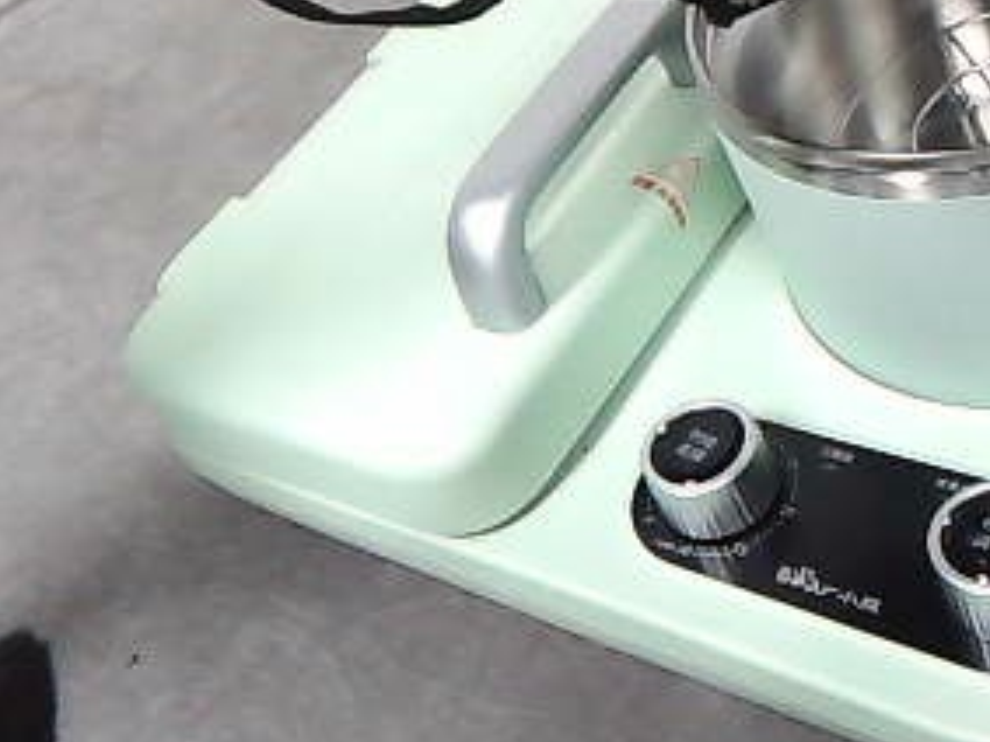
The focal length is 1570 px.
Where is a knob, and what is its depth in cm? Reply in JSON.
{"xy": [711, 460], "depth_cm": 41.5}
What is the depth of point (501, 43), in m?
0.561
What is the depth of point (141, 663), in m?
0.538
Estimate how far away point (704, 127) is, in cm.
49.2
